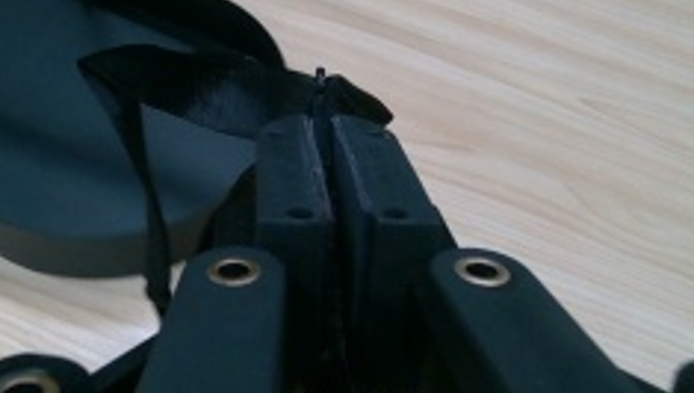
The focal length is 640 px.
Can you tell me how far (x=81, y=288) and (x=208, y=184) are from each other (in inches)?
2.65

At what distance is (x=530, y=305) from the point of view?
0.07 m

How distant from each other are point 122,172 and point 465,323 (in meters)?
0.23

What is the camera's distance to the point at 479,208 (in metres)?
0.28

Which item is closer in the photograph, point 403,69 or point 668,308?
point 668,308

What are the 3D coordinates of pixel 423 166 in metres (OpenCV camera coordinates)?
(0.033, -0.014, 0.295)

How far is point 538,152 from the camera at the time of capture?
310mm

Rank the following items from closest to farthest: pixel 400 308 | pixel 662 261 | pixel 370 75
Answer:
pixel 400 308 → pixel 662 261 → pixel 370 75

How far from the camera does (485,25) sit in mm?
367

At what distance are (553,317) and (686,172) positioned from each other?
28.2 centimetres

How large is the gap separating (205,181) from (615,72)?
226mm

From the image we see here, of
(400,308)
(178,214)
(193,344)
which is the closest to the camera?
(193,344)

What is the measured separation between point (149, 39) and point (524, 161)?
194mm

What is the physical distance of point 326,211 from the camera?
82 mm

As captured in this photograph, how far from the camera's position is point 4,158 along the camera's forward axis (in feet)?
0.87

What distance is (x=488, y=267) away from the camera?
0.07 metres

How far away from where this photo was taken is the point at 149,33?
1.059ft

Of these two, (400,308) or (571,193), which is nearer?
(400,308)

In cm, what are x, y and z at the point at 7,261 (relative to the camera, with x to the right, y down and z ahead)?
(-13.2, 2.5, 23.7)

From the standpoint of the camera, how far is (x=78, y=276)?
0.23 m

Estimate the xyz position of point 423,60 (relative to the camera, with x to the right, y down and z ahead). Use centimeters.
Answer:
(3.9, -7.2, 34.1)

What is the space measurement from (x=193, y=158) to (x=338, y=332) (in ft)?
0.68

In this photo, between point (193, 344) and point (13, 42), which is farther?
point (13, 42)
